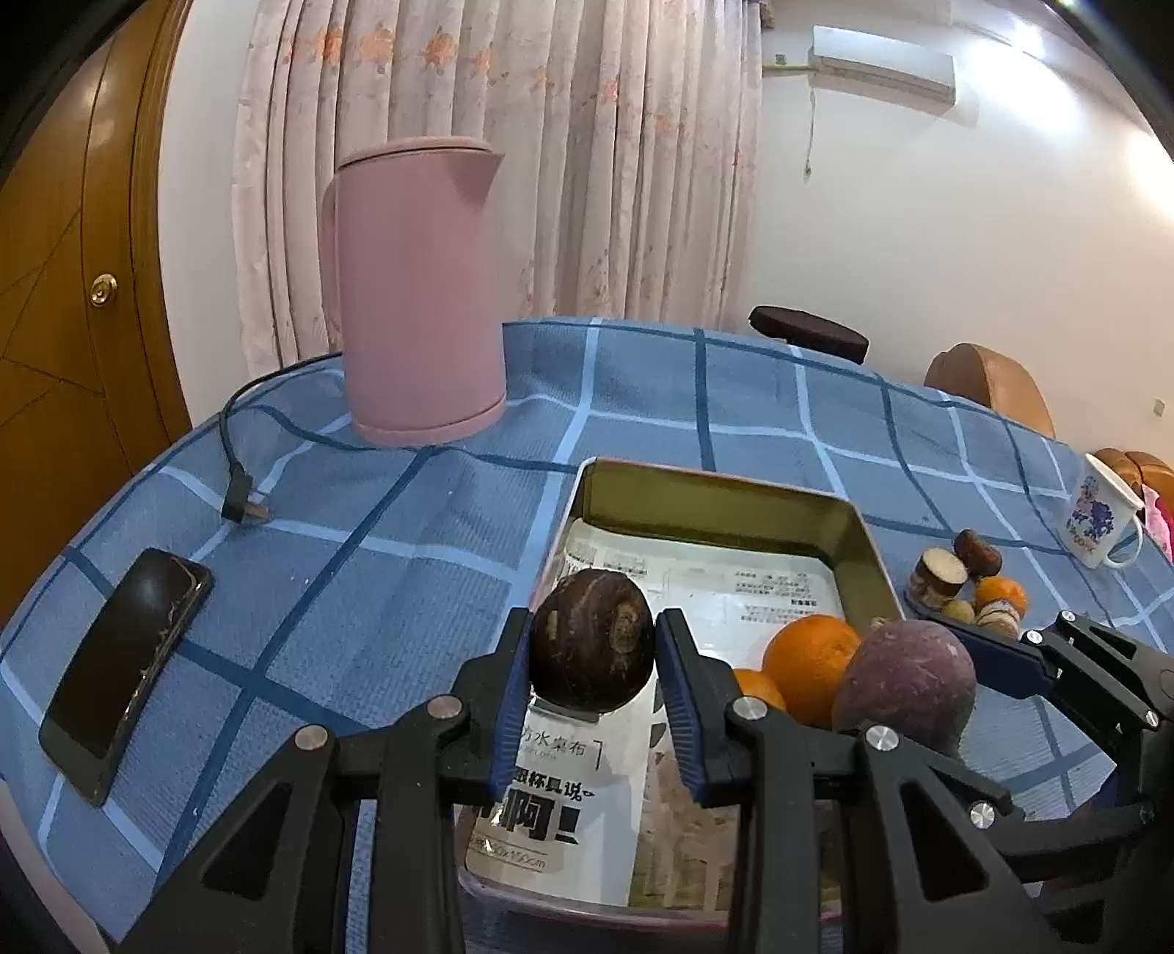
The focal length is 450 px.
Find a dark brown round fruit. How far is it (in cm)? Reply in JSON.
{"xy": [593, 641], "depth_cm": 10.1}
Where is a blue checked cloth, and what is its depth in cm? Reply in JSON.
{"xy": [389, 568], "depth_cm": 21.2}
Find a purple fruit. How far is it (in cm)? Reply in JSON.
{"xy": [910, 680], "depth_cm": 8.9}
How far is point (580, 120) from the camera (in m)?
0.98
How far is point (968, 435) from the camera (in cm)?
37.3
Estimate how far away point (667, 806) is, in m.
0.13
